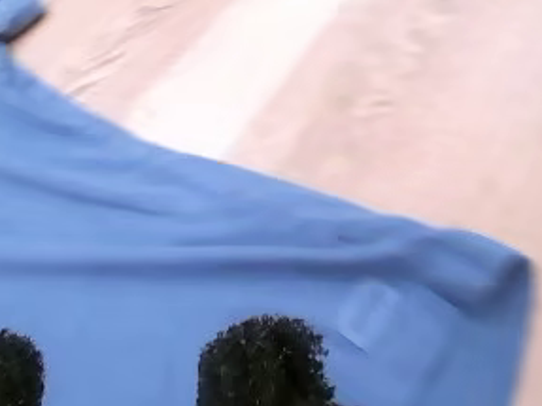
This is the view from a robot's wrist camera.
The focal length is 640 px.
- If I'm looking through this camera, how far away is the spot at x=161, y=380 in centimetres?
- ~33.8 centimetres
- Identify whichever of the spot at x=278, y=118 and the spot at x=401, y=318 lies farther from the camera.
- The spot at x=278, y=118
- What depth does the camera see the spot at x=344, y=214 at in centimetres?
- ~37.6 centimetres
